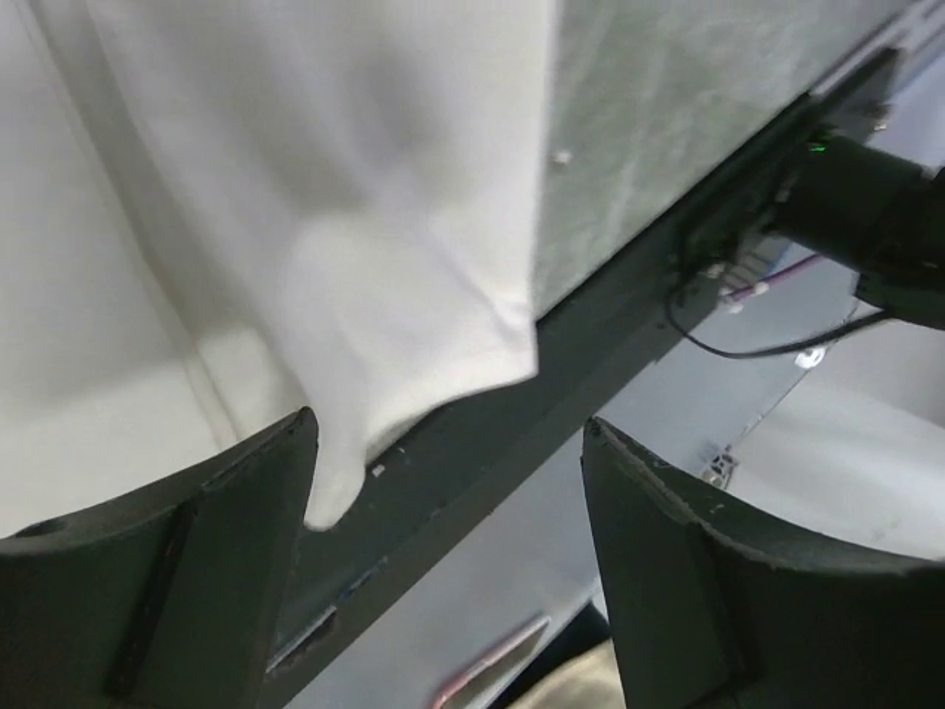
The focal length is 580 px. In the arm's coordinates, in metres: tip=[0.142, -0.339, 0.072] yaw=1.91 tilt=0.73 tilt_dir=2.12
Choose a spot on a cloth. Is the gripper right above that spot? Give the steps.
Cloth: at (322, 169)
Where the gripper would land: (325, 312)
Error right in the picture ≈ 0.007 m
Error up in the picture ≈ 0.046 m
Picture right, in the arm's axes = (cos(yaw), sin(yaw)) = (cos(1.91), sin(1.91)) = (-0.333, 0.943)
Picture up, in the arm's axes = (-sin(yaw), cos(yaw)) = (-0.943, -0.333)
Move = error right × picture right + error up × picture up = 0.007 × (-0.333, 0.943) + 0.046 × (-0.943, -0.333) = (-0.046, -0.009) m
Target = tip + move = (0.142, -0.339) + (-0.046, -0.009) = (0.096, -0.348) m
Length of the move = √((-0.046)² + (-0.009)²) = 0.047 m
Lined up (within 0.02 m)? 0.047 ≥ 0.02, so no
